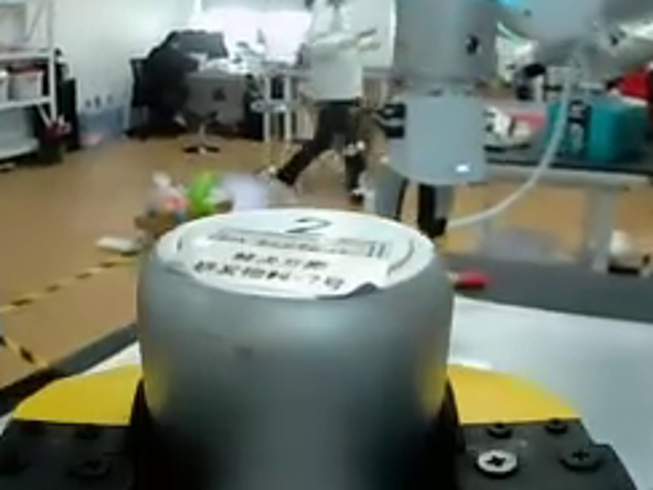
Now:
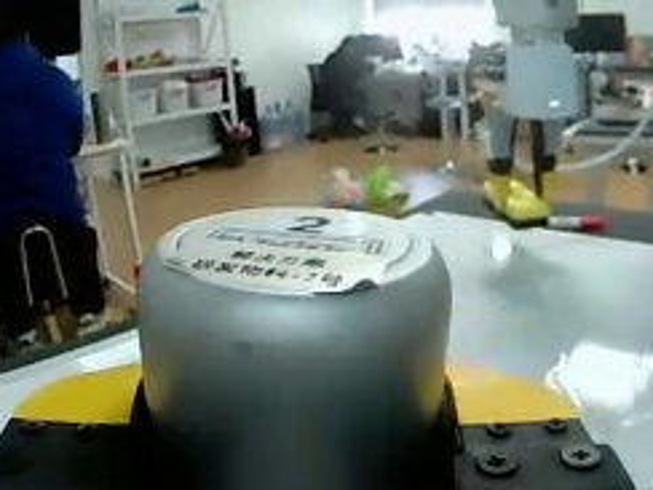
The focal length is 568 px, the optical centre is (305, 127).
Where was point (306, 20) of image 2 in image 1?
[133, 12]
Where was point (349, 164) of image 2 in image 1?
[169, 167]
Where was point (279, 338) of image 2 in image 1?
moved
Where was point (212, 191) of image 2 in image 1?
[30, 190]
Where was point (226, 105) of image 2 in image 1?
[45, 98]
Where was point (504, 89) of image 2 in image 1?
[402, 143]
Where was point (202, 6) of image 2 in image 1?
out of view
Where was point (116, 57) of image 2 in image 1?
out of view
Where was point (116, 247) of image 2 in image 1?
out of view
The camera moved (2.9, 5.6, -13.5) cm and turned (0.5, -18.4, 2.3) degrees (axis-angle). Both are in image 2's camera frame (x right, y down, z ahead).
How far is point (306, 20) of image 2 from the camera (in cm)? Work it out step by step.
Match in image 1: (133, 12)
Lens distortion: too large to triangulate
Depth ≈ 611.3 cm
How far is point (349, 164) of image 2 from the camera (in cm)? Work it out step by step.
Match in image 1: (169, 167)
Lens distortion: small
With the camera's turn undone = (169, 167) rotated by (-0.5, 18.4, -2.3) degrees = (356, 173)
Shift in y = 173 - 164 = 9 px, too small to triangulate
Depth ≈ 487.2 cm
